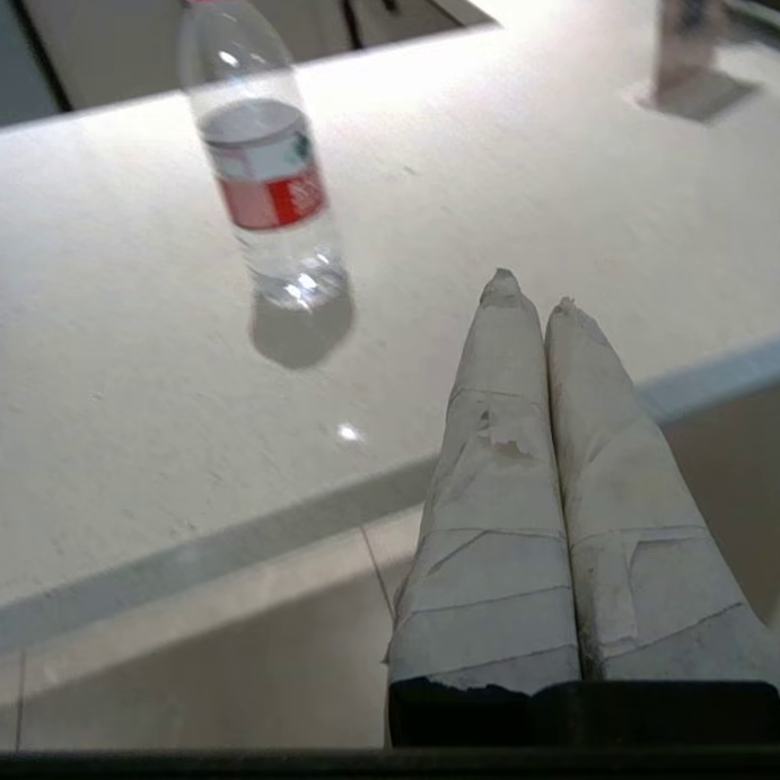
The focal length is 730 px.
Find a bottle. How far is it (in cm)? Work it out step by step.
Location: (237, 78)
Edge pixels: (208, 151), (303, 116)
Span in the image = √((303 − 208)² + (151 − 116)²) = 101 px
Physical span ≈ 5.7 cm
Distance = focal length × physical span ÷ span in the image = 730 × 5.7 ÷ 101 = 41.2 cm
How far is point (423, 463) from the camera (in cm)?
38.8
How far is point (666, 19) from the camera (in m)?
0.632
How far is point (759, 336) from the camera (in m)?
0.440
